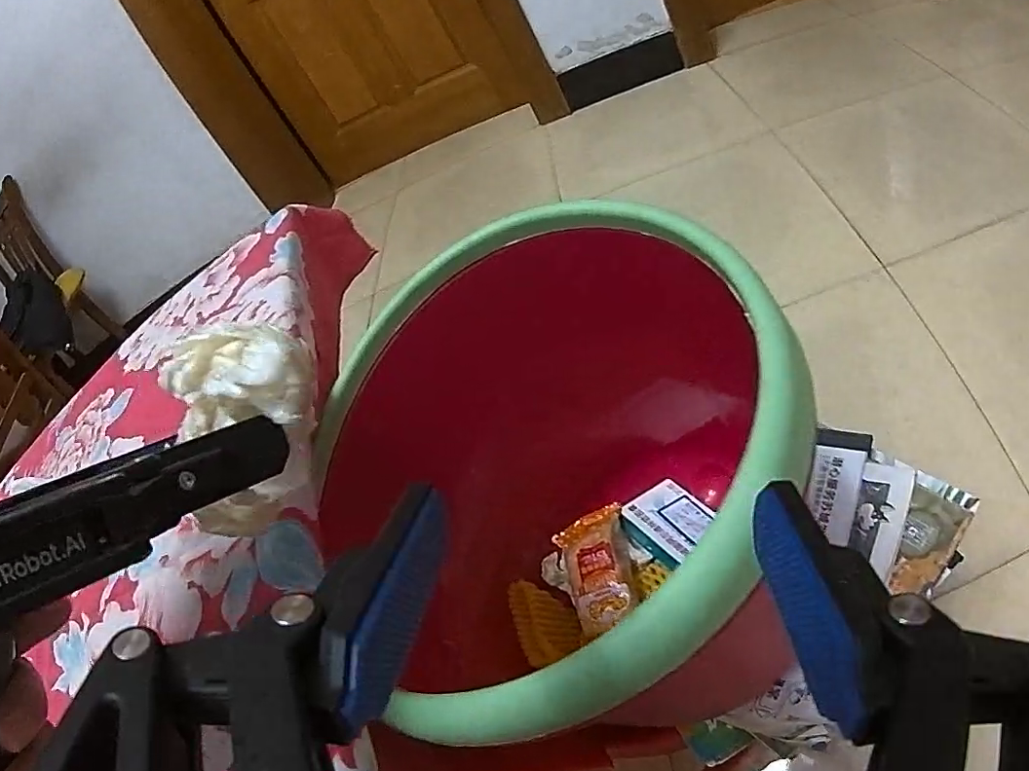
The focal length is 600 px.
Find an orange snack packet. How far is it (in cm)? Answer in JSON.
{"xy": [596, 570], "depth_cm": 38.0}
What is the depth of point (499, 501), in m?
0.390
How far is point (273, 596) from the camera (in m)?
0.176
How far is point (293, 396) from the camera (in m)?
0.258
